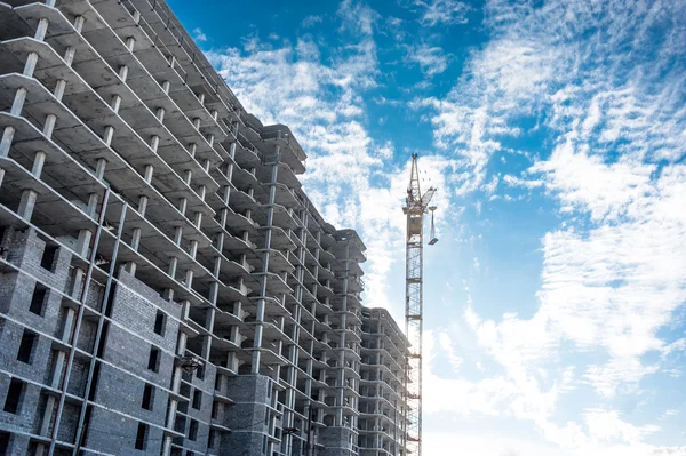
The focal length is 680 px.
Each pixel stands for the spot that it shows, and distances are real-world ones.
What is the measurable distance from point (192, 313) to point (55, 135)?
80.0ft

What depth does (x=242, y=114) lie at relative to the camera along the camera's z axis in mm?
77375

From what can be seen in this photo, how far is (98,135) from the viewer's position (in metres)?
53.6

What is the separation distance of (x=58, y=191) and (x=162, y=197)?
8474 mm

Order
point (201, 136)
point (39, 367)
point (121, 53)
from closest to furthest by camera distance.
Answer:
point (39, 367) < point (121, 53) < point (201, 136)

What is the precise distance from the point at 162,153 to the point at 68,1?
51.0 feet

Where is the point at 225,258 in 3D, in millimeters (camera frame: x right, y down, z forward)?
(-11532, 3038, 66438)

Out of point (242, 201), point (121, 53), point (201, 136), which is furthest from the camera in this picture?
point (242, 201)

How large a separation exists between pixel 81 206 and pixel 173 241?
9314 millimetres

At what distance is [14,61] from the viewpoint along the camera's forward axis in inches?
1804

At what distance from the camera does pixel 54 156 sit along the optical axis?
44969 mm

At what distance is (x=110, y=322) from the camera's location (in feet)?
154

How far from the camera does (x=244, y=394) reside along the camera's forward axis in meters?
65.4

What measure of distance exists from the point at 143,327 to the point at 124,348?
2780mm

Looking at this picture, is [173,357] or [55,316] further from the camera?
[173,357]

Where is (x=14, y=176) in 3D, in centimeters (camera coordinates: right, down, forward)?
(-2031, -318, 4172)

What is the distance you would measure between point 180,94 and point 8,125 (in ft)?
69.6

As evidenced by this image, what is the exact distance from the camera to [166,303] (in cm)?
5416

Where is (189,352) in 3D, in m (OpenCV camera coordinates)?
(-13.47, 10.92, 59.16)

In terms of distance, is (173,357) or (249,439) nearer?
(173,357)

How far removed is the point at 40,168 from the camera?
4372 cm

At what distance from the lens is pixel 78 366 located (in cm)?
4547
